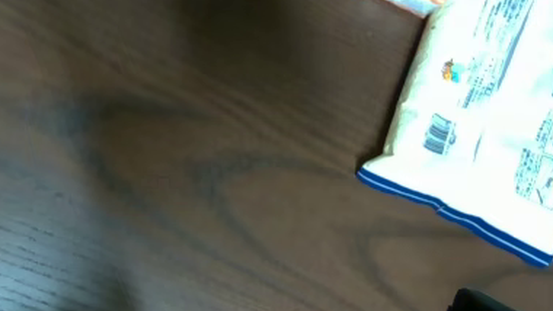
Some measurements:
The surface at [96, 105] appears at a camera distance of 26.2 cm.
From where the picture was taken, the surface at [267, 5] is about 30.6 cm away.
Relative to the camera, the surface at [546, 92] sits at a depth of 32.3 cm.
